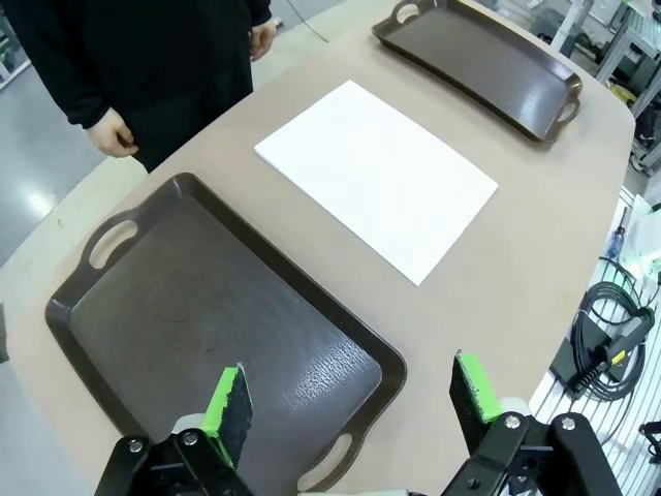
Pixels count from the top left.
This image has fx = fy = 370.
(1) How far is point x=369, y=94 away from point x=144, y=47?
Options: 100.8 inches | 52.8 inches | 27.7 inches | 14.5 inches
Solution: 14.5 inches
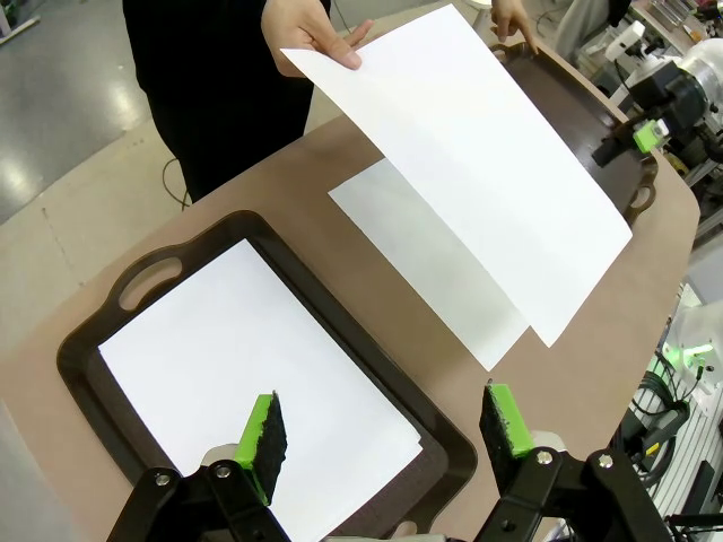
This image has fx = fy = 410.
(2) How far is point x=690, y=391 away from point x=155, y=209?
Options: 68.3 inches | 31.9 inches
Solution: 68.3 inches
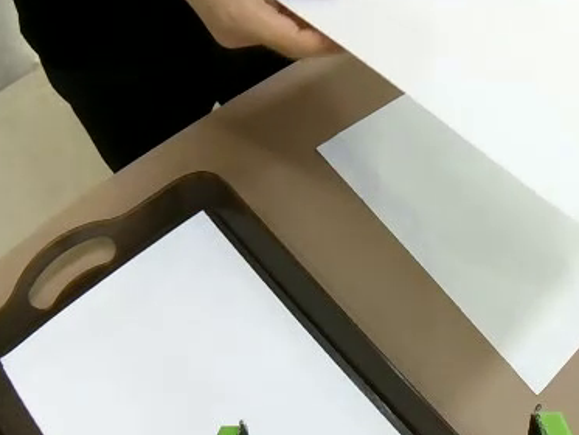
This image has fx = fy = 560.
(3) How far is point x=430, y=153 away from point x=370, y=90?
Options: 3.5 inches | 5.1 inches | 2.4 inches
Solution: 3.5 inches
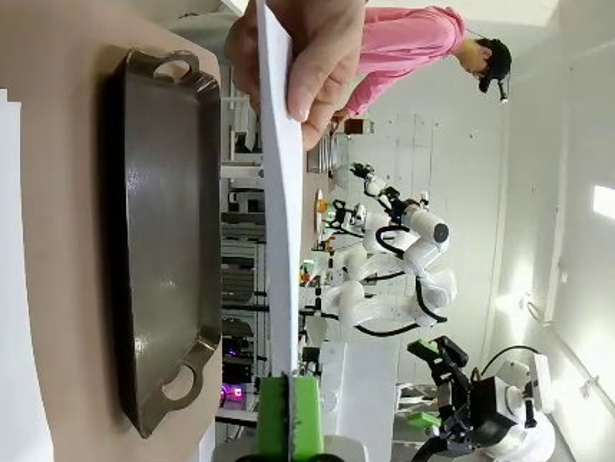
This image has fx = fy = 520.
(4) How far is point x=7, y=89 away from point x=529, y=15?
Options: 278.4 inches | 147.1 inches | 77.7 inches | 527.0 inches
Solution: 147.1 inches
